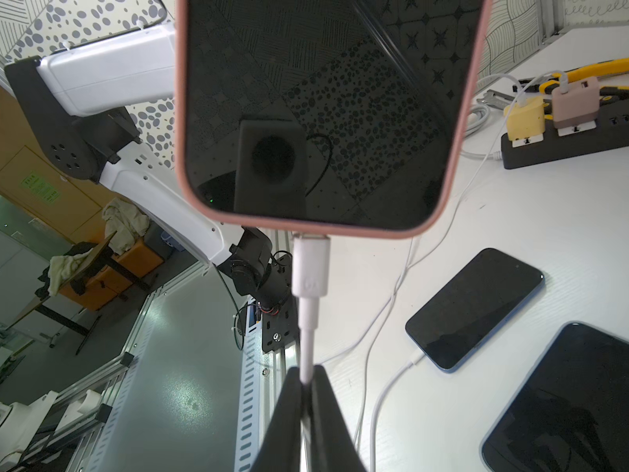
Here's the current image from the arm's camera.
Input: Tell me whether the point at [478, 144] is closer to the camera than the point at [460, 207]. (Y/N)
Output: N
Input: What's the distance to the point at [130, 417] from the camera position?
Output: Roughly 530 mm
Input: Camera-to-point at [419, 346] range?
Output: Roughly 318 mm
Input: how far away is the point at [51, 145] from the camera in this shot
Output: Roughly 298 mm
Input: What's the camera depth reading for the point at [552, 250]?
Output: Roughly 314 mm
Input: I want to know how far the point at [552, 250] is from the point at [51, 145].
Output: Roughly 596 mm
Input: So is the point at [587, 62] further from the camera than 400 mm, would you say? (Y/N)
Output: Y
